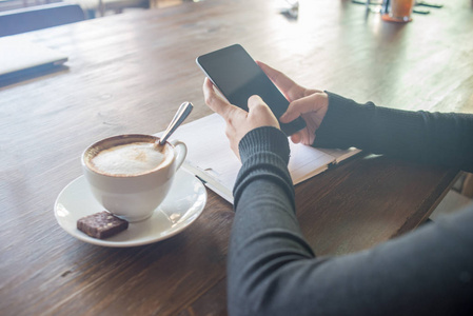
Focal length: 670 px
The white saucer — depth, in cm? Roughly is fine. roughly 65 centimetres
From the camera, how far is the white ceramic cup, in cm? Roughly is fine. roughly 62 centimetres
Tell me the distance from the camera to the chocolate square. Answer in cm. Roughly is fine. roughly 63 centimetres
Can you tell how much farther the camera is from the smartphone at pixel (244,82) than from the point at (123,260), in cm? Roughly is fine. roughly 19 centimetres
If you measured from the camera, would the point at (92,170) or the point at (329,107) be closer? the point at (92,170)
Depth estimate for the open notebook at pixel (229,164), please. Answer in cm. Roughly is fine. roughly 76 centimetres
